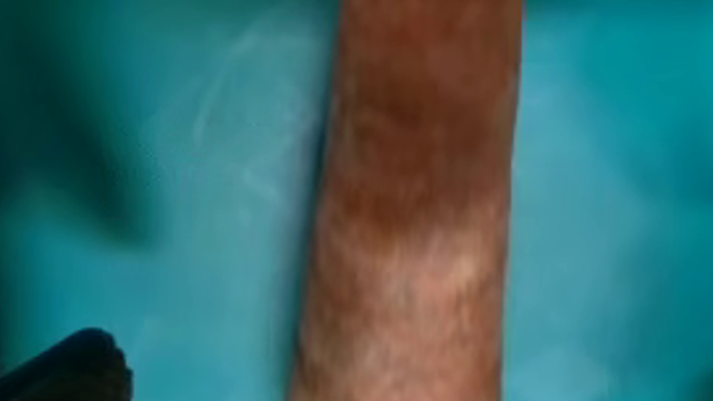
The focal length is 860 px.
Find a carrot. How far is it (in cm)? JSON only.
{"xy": [394, 397], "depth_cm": 9.1}
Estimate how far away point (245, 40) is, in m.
0.095
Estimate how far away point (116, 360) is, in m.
0.096
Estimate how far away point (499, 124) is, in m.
0.083
